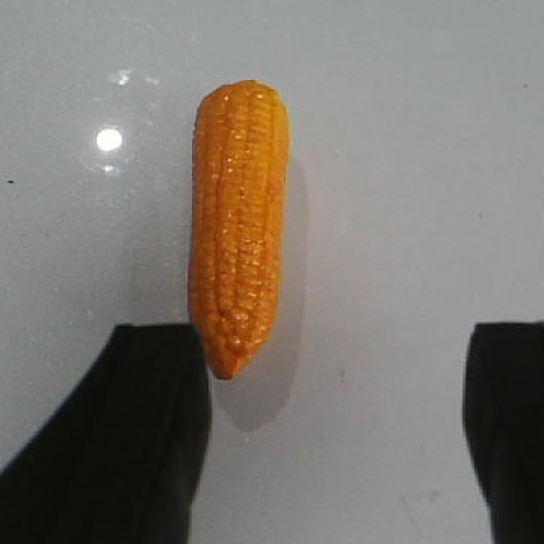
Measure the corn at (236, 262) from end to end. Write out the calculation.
Actual size ≈ 13.3 cm
Opposite edges: (232, 375), (243, 82)
Size in pixels = √((243 − 232)² + (375 − 82)²) = 293 px
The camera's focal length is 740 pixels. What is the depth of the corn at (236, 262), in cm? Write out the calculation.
Depth = focal length × actual size ÷ size in pixels = 740 × 13.3 ÷ 293 = 33.6 cm
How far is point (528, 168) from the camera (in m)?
0.386
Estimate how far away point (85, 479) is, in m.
0.079
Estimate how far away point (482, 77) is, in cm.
41.2
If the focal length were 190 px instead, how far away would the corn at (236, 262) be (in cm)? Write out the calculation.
Depth = focal length × actual size ÷ size in pixels = 190 × 13.3 ÷ 293 = 8.6 cm
